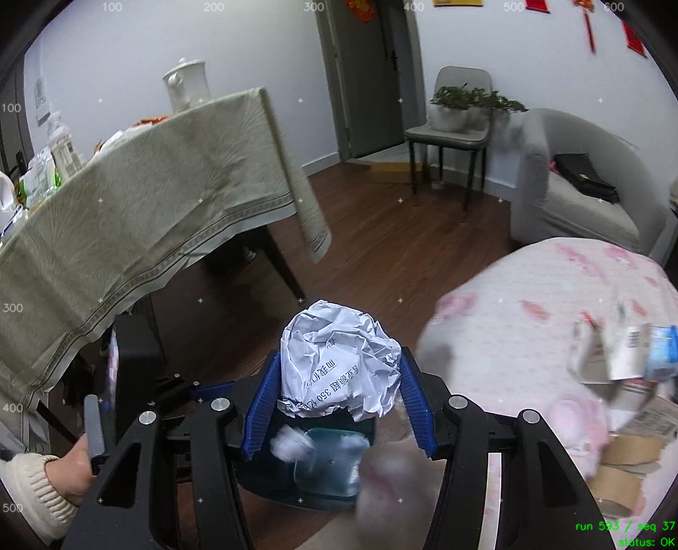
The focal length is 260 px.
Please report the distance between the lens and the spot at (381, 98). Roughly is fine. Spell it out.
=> Two hundred eight centimetres.
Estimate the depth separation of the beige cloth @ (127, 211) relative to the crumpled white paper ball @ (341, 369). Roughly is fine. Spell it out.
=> Twenty-three centimetres.
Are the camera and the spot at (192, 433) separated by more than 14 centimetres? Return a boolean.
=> False
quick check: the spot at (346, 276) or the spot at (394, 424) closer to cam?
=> The spot at (394, 424).
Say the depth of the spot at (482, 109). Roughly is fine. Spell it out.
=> Ninety-nine centimetres.
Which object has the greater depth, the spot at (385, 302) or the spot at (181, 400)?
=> The spot at (385, 302).
